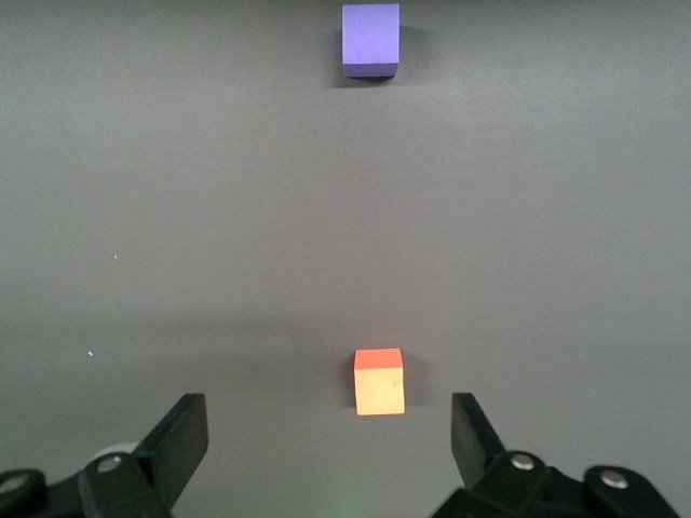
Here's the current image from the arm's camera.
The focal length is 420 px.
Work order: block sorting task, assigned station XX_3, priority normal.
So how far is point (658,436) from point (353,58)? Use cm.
64.2 centimetres

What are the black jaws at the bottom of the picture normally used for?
Gripping and picking up objects

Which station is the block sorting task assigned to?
XX_3

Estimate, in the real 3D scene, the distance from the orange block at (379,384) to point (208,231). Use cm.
29.7 centimetres

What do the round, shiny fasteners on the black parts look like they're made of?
Metal

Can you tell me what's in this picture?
A purple block and an orange block sit on a plain grey surface, with two black gripper fingers at the bottom edge.

